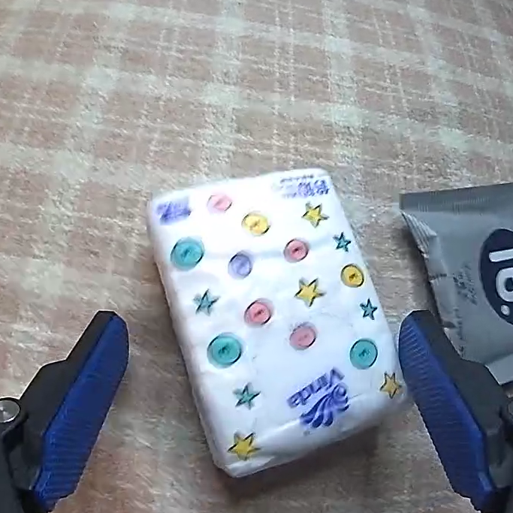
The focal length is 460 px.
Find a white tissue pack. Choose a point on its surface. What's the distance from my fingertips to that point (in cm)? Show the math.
Where the fingertips would meet: pixel (263, 316), depth ≈ 13.1 cm
White tissue pack: pixel (275, 316), depth ≈ 10.7 cm
Forward = object depth - fingertip depth = 10.7 - 13.1 = -2.4 cm
Right of the fingertips ≈ 0.3 cm
Down from the fingertips ≈ -0.6 cm
Total distance = sqrt(forward^2 + right^2 + down^2) = sqrt((-2.4)^2 + 0.3^2 + (-0.6)^2) = 2.5 cm
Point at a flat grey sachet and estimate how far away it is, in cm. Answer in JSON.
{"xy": [494, 277], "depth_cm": 14.7}
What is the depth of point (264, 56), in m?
0.18
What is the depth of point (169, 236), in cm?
11.2
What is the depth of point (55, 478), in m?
0.06
